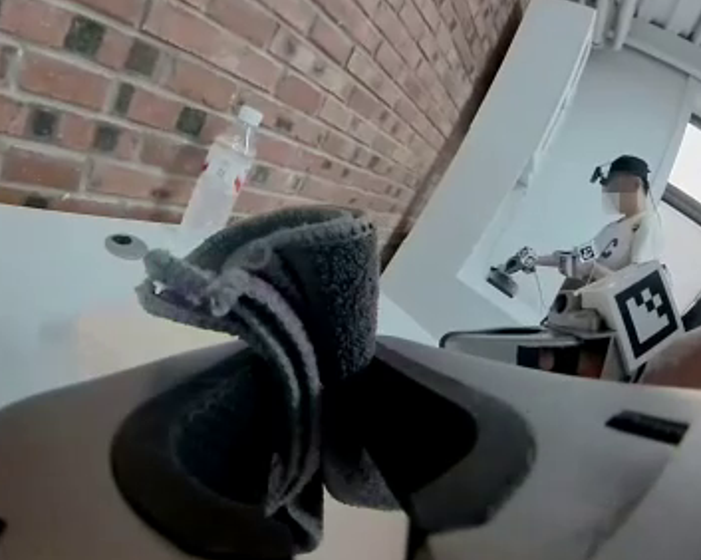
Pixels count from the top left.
pixel [179, 72] range from camera: 11.7 inches
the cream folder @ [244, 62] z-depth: no cream folder visible
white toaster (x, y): no white toaster visible
range the bunched dark grey cloth @ [282, 332] to pixel [553, 175]: 93.1 inches
